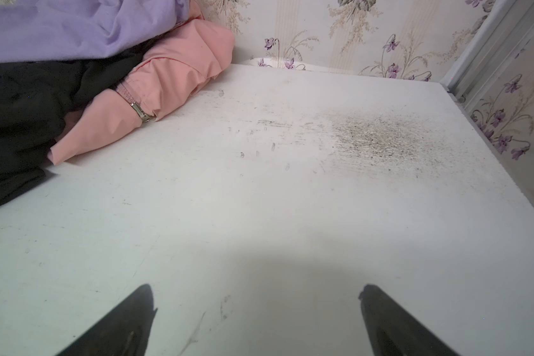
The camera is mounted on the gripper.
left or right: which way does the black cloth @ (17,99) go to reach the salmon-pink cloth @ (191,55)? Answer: Right.
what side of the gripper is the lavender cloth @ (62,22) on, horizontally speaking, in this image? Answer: Left.
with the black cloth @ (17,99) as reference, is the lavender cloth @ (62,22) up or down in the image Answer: Up.
